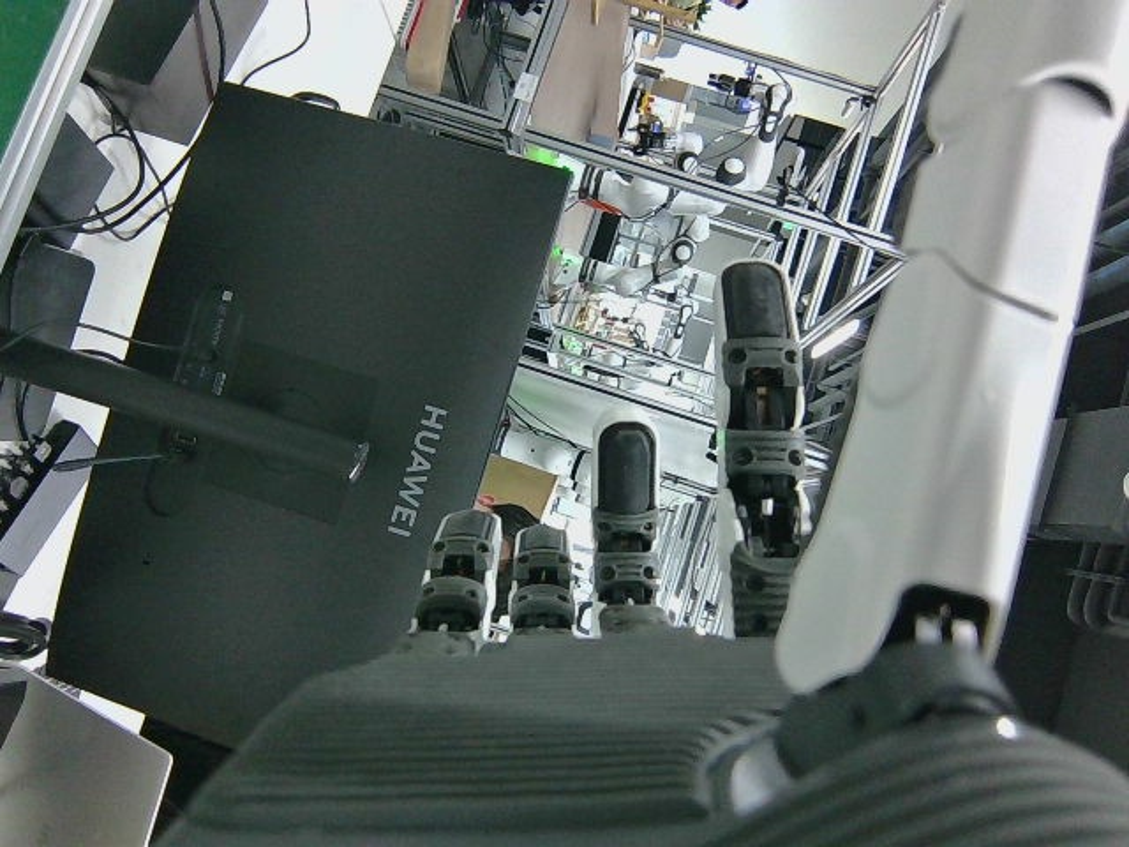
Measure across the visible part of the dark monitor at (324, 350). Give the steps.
Real span ≈ 51.9 cm
Endpoints: (206, 739), (392, 127)
Span in pixels = √((392 − 206)² + (739 − 127)²) = 640 px
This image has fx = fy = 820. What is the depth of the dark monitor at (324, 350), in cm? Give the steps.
Distance = focal length × real span / span in pixels = 820 × 51.9 / 640 = 66.5 cm
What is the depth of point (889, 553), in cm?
7.6
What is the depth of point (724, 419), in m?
0.181
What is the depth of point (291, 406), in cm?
65.7
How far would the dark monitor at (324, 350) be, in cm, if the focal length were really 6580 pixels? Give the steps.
Distance = focal length × real span / span in pixels = 6580 × 51.9 / 640 = 533.6 cm
